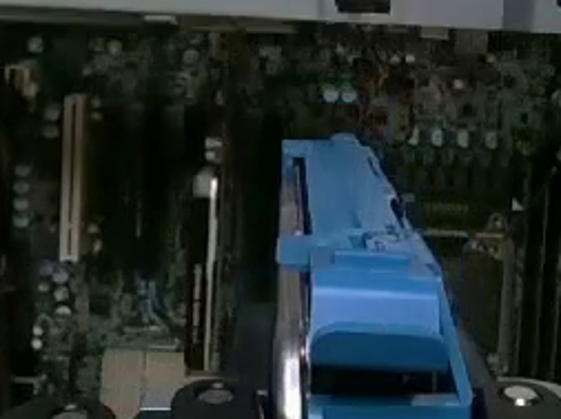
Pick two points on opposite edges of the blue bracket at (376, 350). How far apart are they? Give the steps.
True span ≈ 2.0 cm
Endpoints: (310, 357), (457, 343)
Span in the image = √((457 − 310)² + (357 − 343)²) = 148 px
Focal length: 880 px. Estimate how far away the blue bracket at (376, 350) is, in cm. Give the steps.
Distance = focal length × true span ÷ span in the image = 880 × 2.0 ÷ 148 = 11.9 cm
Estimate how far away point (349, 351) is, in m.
0.115
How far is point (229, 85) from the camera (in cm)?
45.5
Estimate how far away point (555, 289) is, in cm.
46.6
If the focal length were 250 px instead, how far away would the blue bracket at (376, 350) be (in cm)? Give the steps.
Distance = focal length × true span ÷ span in the image = 250 × 2.0 ÷ 148 = 3.4 cm
